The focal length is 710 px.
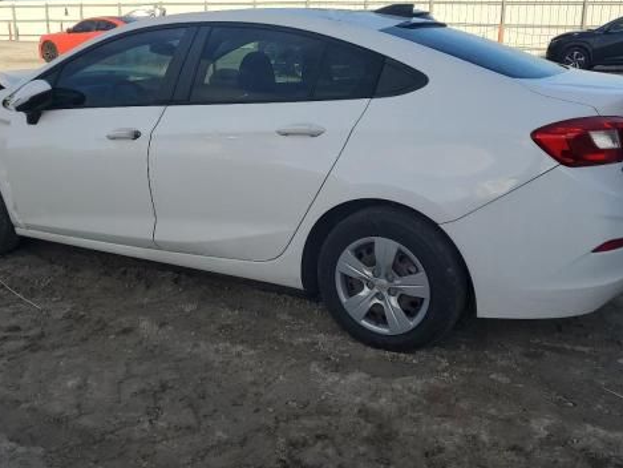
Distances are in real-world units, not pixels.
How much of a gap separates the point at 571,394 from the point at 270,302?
5.44 ft

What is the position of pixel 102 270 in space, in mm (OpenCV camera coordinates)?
(-1332, 233, 4490)

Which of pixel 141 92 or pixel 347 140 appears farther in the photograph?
pixel 141 92

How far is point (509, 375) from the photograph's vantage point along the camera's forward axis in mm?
3249

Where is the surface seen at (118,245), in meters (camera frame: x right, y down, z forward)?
(-1.11, 0.06, 4.04)

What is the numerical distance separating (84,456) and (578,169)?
2222 mm

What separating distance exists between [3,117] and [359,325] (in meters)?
2.58

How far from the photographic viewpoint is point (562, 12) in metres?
28.6

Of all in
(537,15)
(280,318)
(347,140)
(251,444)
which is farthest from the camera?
(537,15)

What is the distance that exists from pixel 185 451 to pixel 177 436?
10 centimetres

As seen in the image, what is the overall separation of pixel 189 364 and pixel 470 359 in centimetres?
132

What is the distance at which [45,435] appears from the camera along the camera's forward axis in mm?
2746

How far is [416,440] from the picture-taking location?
2739 mm

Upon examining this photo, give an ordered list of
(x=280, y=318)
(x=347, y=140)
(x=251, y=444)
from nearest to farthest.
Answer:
(x=251, y=444) < (x=347, y=140) < (x=280, y=318)

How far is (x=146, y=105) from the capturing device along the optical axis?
12.5ft

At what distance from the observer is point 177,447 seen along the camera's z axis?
8.79ft

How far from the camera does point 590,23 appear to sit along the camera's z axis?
28.3 m

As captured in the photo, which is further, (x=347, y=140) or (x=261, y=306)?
(x=261, y=306)

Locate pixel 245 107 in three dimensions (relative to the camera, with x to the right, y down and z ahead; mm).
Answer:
(-331, -632, 3506)

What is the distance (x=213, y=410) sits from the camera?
115 inches

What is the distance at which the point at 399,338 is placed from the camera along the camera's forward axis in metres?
3.34

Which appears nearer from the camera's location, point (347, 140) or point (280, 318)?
point (347, 140)

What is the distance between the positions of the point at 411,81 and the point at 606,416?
162 cm
